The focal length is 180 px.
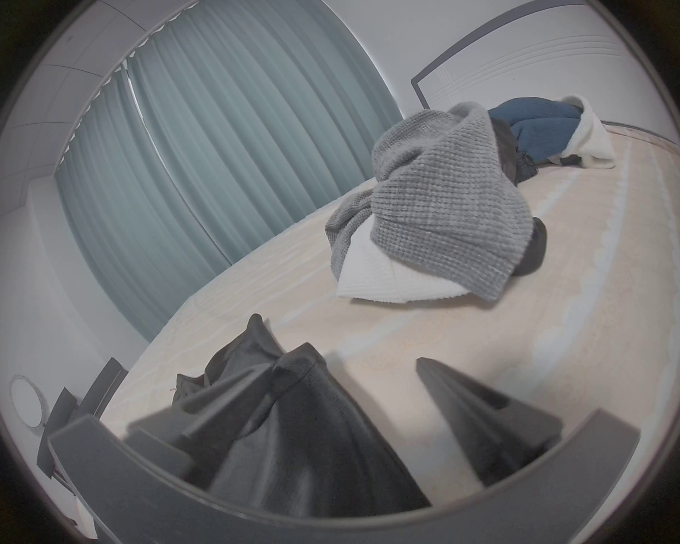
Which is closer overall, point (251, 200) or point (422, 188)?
point (422, 188)

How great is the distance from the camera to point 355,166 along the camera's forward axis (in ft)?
3.98

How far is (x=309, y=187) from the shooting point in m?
1.22

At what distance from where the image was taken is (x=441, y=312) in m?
0.11

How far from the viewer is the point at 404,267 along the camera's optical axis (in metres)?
0.11

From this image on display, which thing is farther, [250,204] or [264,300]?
[250,204]

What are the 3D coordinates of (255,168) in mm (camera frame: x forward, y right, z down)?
(1094, -579, -714)

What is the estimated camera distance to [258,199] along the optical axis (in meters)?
1.19

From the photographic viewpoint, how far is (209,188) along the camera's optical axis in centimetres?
108.5

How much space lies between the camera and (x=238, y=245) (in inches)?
51.08

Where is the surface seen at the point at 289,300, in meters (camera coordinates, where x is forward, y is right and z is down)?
(0.223, -0.062, 0.035)

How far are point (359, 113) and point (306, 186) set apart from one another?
676 mm

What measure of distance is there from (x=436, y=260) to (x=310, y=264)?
0.22m

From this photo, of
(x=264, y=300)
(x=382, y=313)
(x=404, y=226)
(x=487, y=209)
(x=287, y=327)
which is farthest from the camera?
(x=264, y=300)

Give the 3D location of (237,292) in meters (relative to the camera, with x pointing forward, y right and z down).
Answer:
(0.392, -0.237, 0.048)

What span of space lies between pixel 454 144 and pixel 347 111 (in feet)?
4.74

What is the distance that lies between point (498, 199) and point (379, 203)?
0.06 metres

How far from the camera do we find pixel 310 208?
1276 millimetres

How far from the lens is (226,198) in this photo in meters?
1.14

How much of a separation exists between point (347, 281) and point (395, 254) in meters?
0.05

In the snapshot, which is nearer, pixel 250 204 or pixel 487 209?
pixel 487 209

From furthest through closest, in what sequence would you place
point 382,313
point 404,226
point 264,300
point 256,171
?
point 256,171, point 264,300, point 382,313, point 404,226

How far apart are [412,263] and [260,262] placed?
0.52 meters
